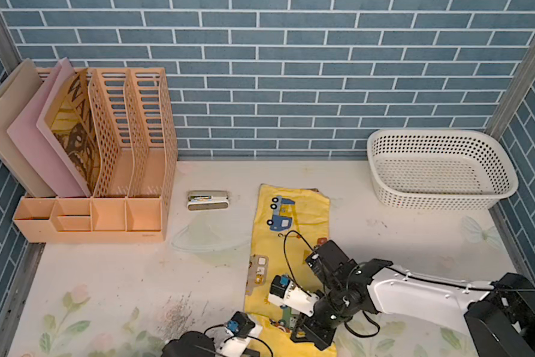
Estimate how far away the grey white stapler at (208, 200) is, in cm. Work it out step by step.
Opposite edges: (185, 200), (230, 200)
True span ~ 11.3 cm
Span in the image = 230 - 185 = 45 px
Focal length ~ 440 px
Distance = focal length * true span / span in the image = 440 * 11.3 / 45 = 110.5 cm
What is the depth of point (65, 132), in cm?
96.9
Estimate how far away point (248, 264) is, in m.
1.016
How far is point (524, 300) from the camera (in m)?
0.503
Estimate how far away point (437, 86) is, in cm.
109.0
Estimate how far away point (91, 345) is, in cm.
90.2
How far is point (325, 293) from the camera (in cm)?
79.0
